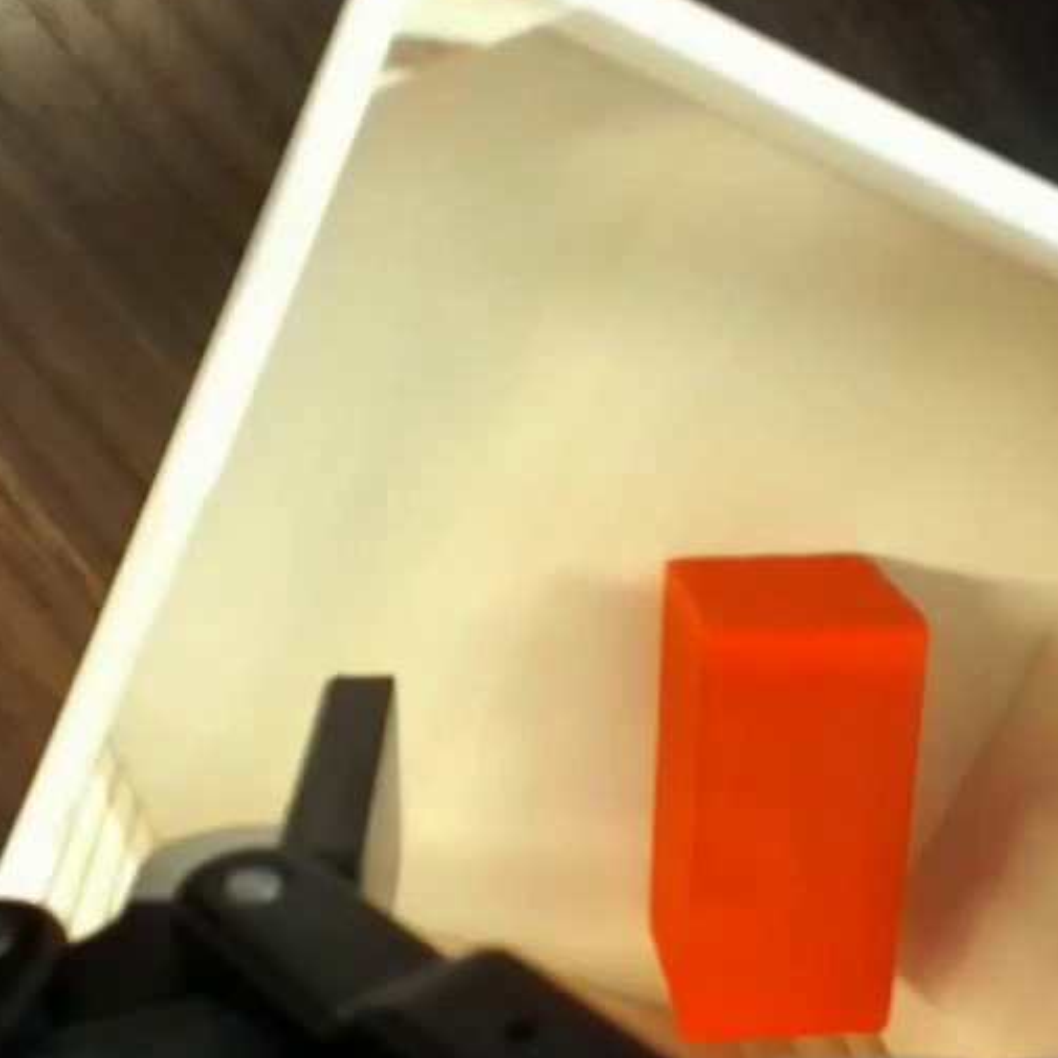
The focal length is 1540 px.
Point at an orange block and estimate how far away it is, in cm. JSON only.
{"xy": [797, 642], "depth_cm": 18.8}
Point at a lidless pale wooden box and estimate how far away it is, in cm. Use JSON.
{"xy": [665, 311], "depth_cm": 20.3}
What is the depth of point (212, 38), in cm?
18.7
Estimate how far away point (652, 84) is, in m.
0.19
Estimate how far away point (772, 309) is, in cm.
20.4
